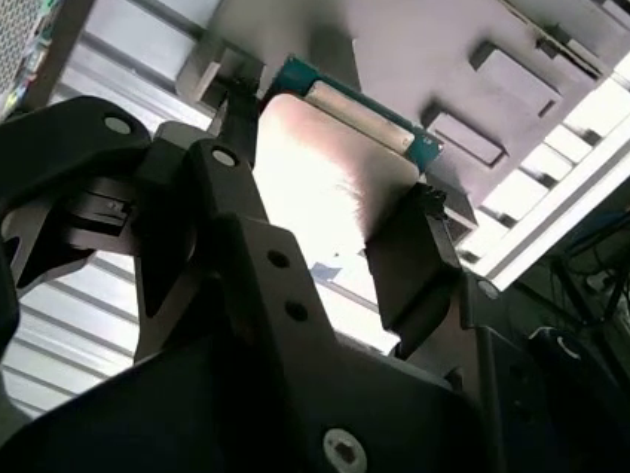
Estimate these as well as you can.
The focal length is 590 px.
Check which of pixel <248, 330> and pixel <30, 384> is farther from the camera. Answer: pixel <30, 384>
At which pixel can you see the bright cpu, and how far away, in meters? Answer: <321, 170>, 0.143m
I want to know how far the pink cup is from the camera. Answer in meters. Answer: no pink cup in this image
